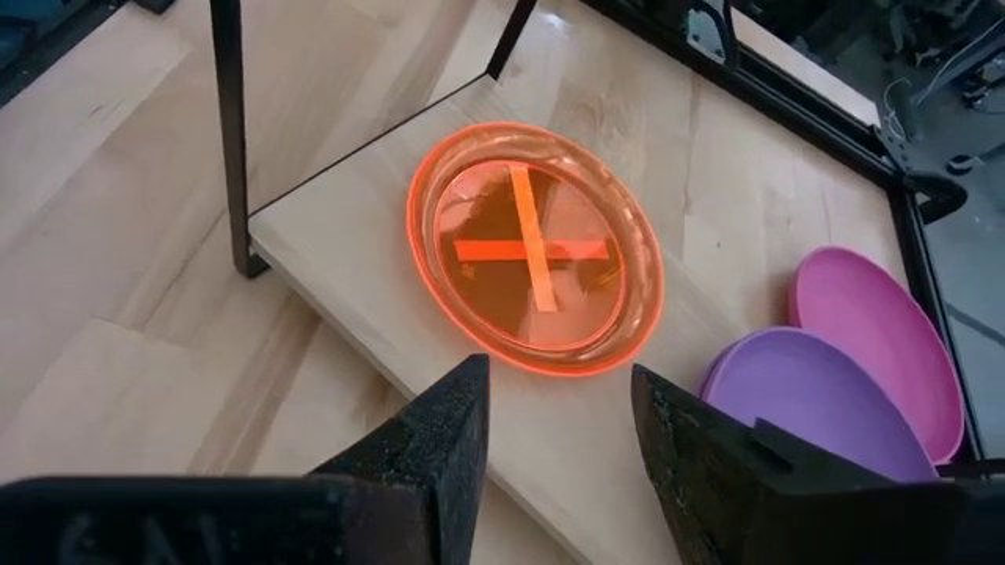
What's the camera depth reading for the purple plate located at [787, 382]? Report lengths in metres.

0.312

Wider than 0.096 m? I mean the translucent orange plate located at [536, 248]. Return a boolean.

true

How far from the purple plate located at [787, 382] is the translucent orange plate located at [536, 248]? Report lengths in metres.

0.176

